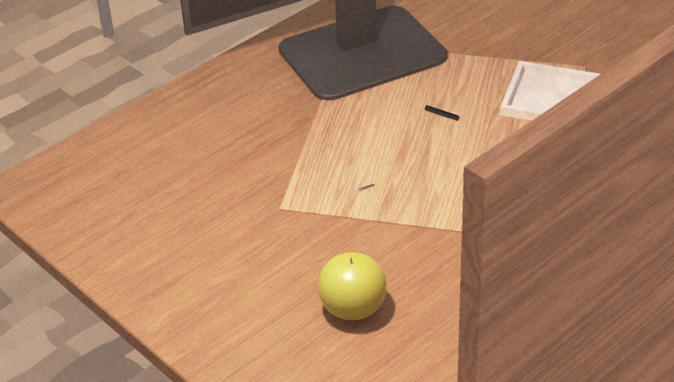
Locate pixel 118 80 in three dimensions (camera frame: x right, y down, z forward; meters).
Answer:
(-0.524, -0.264, 3.231)

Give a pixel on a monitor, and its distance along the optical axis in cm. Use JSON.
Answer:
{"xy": [338, 45], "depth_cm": 203.8}

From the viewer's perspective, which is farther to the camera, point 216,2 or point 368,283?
point 216,2

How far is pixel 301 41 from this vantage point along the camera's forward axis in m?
2.050

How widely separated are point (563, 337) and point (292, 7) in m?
2.402

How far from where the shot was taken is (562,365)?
3.812 ft

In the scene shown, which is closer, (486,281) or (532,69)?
(486,281)

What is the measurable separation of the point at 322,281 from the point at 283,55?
54.0cm

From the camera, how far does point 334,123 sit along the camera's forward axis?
6.266 ft

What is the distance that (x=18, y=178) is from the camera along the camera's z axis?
1848 mm

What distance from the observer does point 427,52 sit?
201.7cm

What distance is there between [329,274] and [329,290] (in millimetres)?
19

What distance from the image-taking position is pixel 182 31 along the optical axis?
3.380 metres

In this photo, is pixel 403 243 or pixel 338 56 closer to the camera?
pixel 403 243

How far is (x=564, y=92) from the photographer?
76.34 inches

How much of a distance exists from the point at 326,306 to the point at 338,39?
1.853 ft

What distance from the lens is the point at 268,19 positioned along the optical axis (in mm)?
3406

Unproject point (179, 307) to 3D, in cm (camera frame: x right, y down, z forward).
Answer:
(-19.3, 14.3, 164.9)
